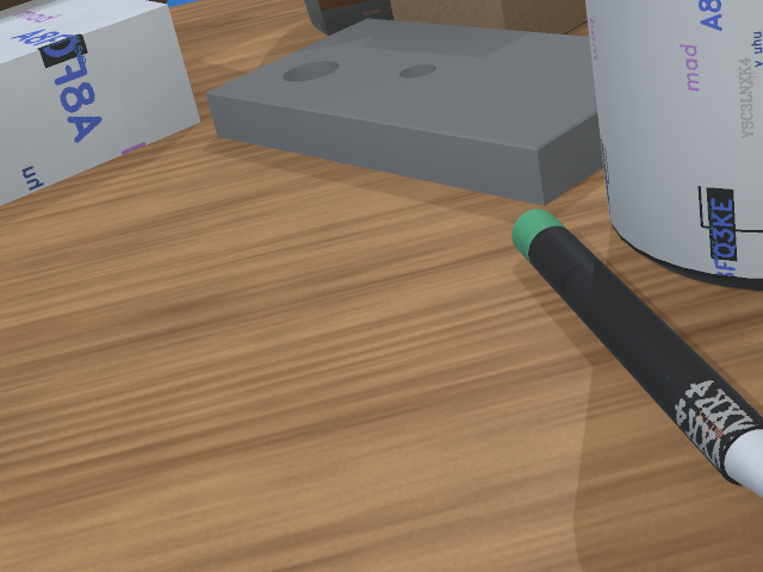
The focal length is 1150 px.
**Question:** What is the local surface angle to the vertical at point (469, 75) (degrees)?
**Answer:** 90°

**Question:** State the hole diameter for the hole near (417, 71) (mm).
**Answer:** 11 mm

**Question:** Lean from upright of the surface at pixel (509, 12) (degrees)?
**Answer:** 1°

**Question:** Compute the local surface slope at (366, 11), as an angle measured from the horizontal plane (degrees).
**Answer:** 44°

